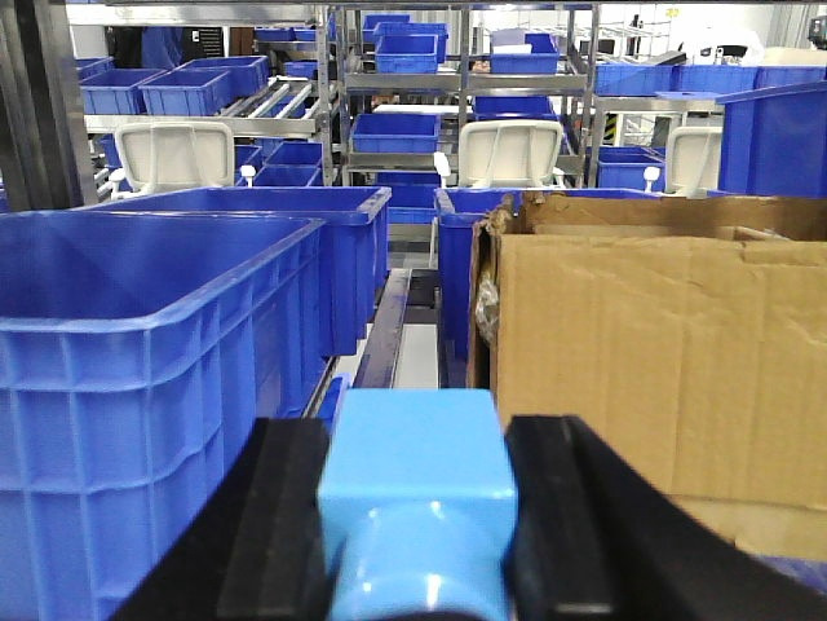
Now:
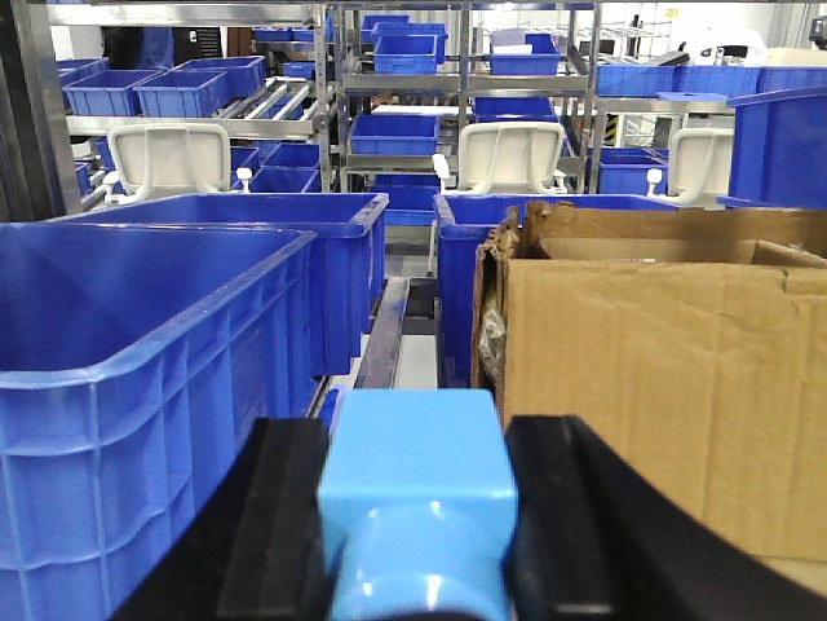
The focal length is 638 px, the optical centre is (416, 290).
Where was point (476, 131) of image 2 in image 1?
[475, 129]
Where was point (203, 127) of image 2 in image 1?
[208, 125]
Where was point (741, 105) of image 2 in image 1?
[728, 102]
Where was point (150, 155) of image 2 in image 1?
[156, 153]
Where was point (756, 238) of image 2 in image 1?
[735, 224]
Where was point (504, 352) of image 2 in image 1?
[498, 317]
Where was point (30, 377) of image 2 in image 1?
[94, 324]
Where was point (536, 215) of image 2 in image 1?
[531, 203]
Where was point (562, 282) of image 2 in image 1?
[548, 254]
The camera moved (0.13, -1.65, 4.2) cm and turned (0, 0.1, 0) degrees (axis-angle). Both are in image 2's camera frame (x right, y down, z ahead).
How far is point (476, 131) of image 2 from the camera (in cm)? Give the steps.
Same point in image 1: (475, 129)
Lens distortion: small
With the camera's turn undone = (475, 129) rotated by (0, -0.1, 0) degrees = (474, 129)
Shift in x = 474 - 476 = -2 px, too small to triangulate
Depth ≈ 219.9 cm
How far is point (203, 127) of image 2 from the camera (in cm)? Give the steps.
Same point in image 1: (208, 125)
Lens distortion: small
With the camera's turn undone = (208, 125) rotated by (0, -0.1, 0) degrees = (207, 125)
Shift in x = 207 - 203 = 4 px, too small to triangulate
Depth ≈ 204.4 cm
